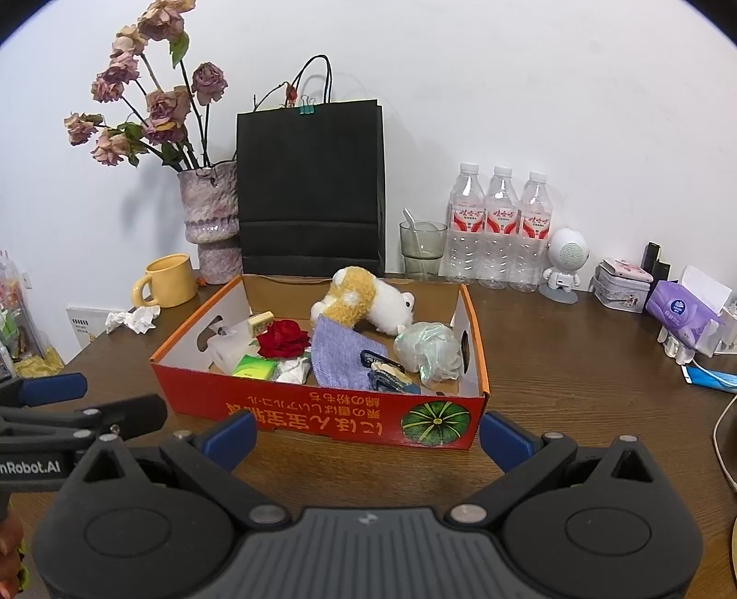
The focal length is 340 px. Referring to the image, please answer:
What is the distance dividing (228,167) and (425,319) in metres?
0.452

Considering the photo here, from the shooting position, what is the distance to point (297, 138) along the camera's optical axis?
1.602ft

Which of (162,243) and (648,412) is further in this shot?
(162,243)

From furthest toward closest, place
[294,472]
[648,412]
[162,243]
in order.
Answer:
[162,243] > [648,412] > [294,472]

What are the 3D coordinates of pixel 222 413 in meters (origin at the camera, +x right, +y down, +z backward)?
(-0.150, 0.082, -0.323)

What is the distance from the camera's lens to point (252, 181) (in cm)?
53.0

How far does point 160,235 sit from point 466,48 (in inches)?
32.12

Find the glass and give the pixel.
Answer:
(422, 249)

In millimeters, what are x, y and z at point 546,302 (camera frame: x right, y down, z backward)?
(327, -55, -572)

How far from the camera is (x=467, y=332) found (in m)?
0.383

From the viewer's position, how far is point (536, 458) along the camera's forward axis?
0.074 meters

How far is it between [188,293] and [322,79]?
482 millimetres

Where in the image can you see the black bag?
(313, 184)

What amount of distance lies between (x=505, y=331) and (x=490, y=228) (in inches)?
7.74

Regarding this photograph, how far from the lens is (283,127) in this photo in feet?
1.585

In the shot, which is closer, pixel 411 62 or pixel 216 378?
pixel 216 378

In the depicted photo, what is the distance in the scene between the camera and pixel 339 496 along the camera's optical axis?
0.875ft

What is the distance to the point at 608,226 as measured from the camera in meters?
0.551

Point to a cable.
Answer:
(716,439)

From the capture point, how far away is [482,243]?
1.914 ft
